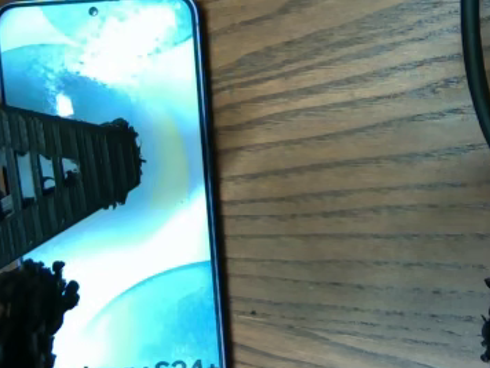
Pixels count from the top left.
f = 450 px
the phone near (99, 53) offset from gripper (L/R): left by 2.7 in
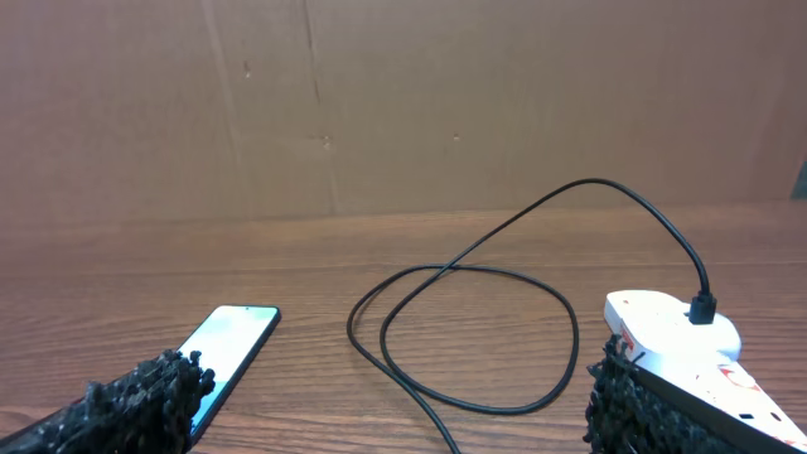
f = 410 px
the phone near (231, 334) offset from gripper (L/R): left by 6.5 in
